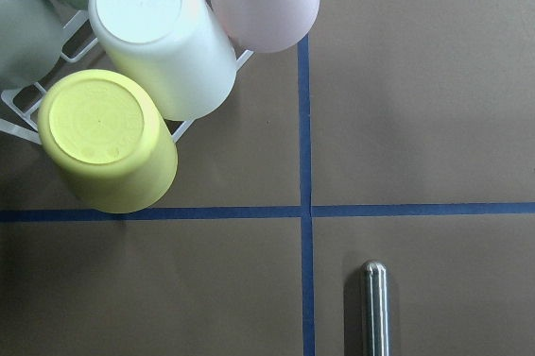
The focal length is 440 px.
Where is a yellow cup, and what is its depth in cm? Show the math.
Location: (106, 136)
Endpoints: (60, 172), (156, 109)
Span in pixels = √((156 − 60)² + (172 − 109)²) = 115 px
Real span ≈ 5.8 cm
Depth = focal length × real span ÷ span in pixels = 440 × 5.8 ÷ 115 = 22.2 cm
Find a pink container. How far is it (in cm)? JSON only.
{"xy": [266, 18], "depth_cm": 27.0}
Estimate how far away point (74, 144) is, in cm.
21.5
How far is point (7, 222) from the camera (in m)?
0.365
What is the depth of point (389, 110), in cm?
38.7
